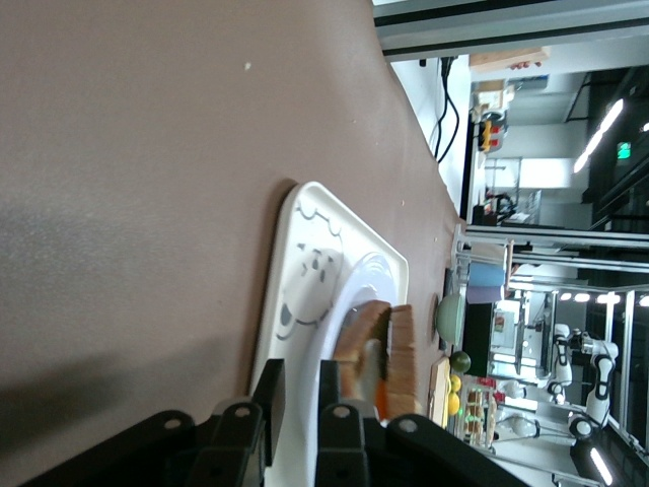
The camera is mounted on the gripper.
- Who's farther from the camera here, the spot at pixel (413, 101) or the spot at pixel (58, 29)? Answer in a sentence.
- The spot at pixel (413, 101) is the farther one.
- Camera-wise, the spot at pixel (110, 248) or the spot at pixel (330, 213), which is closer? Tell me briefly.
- The spot at pixel (110, 248), by the look of it.
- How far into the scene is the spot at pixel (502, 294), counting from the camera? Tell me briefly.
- Maybe 50 in.
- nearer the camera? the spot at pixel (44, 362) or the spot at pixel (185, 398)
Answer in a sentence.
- The spot at pixel (44, 362) is closer to the camera.
